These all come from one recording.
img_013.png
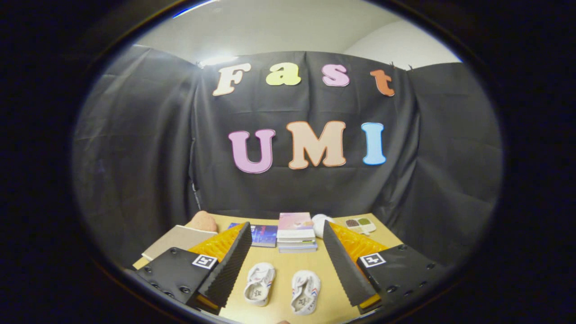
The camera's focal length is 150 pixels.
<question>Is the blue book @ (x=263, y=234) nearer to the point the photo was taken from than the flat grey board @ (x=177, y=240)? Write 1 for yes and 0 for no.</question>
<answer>0</answer>
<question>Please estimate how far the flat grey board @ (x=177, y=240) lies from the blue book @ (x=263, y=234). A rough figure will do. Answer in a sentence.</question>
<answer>A string stretched from the flat grey board @ (x=177, y=240) to the blue book @ (x=263, y=234) would measure 41 cm.</answer>
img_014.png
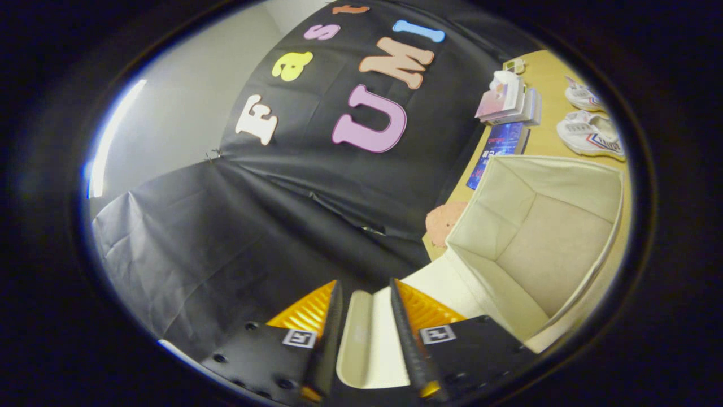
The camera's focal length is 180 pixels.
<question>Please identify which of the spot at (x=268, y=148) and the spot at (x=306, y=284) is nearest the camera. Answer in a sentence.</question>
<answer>Between the spot at (x=268, y=148) and the spot at (x=306, y=284), the one more in the foreground is the spot at (x=306, y=284).</answer>
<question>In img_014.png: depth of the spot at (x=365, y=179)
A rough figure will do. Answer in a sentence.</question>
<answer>The camera sees the spot at (x=365, y=179) at a depth of 86 cm.</answer>
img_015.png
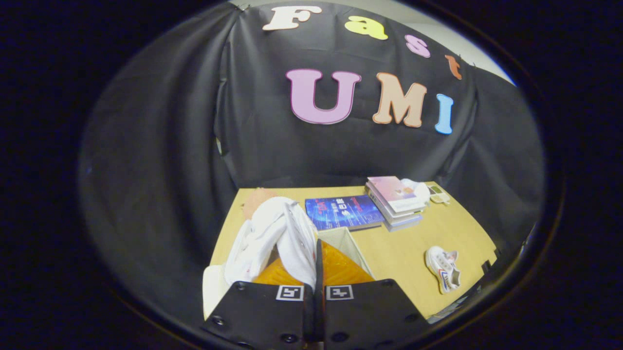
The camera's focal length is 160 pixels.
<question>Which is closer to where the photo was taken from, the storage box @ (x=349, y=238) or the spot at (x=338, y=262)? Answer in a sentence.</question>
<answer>Looking at the storage box @ (x=349, y=238) and the spot at (x=338, y=262), what sits nearer the lens is the spot at (x=338, y=262).</answer>
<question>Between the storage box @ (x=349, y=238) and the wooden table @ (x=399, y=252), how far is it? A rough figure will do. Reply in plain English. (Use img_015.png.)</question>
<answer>Straight-line distance, the wooden table @ (x=399, y=252) to the storage box @ (x=349, y=238): 27 cm.</answer>
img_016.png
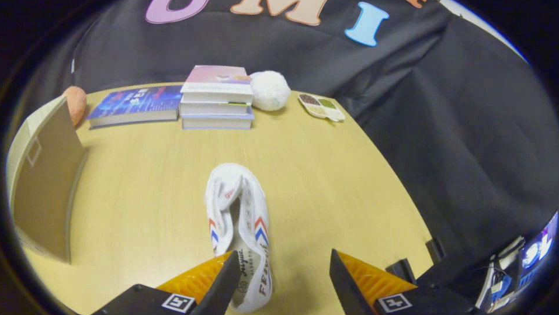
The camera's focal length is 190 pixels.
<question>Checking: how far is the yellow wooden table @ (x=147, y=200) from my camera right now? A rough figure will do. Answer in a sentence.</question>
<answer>Looking through the camera, the yellow wooden table @ (x=147, y=200) is about 25 cm away.</answer>
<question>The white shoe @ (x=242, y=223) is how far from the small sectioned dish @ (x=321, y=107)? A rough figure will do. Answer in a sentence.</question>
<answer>Measured in 3D, the distance from the small sectioned dish @ (x=321, y=107) to the white shoe @ (x=242, y=223) is 57 cm.</answer>
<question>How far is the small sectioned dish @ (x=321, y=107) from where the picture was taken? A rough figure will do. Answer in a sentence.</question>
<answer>From the lens, the small sectioned dish @ (x=321, y=107) is about 66 cm away.</answer>
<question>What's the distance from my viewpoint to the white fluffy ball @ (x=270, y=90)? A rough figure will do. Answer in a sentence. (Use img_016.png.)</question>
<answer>The z-distance from the camera to the white fluffy ball @ (x=270, y=90) is 48 cm.</answer>
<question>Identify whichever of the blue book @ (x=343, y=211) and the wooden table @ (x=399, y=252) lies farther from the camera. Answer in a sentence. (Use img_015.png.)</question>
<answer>Comparing how far the blue book @ (x=343, y=211) and the wooden table @ (x=399, y=252) are from the camera, the farther is the blue book.</answer>
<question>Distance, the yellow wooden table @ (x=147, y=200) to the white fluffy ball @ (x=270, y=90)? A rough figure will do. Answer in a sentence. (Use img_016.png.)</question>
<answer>The estimated distance from the white fluffy ball @ (x=270, y=90) to the yellow wooden table @ (x=147, y=200) is 40 cm.</answer>
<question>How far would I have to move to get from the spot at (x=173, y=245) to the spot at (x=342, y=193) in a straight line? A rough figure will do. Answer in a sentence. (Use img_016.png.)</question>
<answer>The vector from the spot at (x=173, y=245) to the spot at (x=342, y=193) has a length of 33 cm.</answer>
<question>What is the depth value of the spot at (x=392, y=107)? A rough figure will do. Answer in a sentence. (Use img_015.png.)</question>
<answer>The camera is separated from the spot at (x=392, y=107) by 67 cm.</answer>
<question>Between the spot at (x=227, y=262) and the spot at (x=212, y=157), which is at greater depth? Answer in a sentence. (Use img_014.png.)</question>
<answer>Given the spot at (x=227, y=262) and the spot at (x=212, y=157), the farther one from the lens is the spot at (x=212, y=157).</answer>
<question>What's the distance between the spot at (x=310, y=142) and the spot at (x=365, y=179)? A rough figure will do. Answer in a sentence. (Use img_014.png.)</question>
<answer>A straight line from the spot at (x=310, y=142) to the spot at (x=365, y=179) would be 33 cm long.</answer>
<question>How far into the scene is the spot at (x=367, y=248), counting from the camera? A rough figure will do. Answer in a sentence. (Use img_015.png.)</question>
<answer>The spot at (x=367, y=248) lies at roughly 44 cm from the camera.</answer>
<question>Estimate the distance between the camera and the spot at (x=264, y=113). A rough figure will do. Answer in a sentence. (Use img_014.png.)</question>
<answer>Along the camera's viewing axis, the spot at (x=264, y=113) is 74 cm out.</answer>
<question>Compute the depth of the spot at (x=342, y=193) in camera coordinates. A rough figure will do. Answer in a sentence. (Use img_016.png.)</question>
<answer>From the lens, the spot at (x=342, y=193) is about 37 cm away.</answer>
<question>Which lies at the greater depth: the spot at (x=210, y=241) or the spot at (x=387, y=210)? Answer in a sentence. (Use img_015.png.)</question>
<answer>Between the spot at (x=210, y=241) and the spot at (x=387, y=210), the greater distance from the camera belongs to the spot at (x=210, y=241).</answer>
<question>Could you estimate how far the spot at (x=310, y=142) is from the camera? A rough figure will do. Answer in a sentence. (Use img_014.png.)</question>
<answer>The camera depth at the spot at (x=310, y=142) is 80 cm.</answer>
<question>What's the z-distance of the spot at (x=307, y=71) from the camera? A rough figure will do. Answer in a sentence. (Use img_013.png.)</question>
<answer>In camera coordinates, the spot at (x=307, y=71) has a depth of 80 cm.</answer>
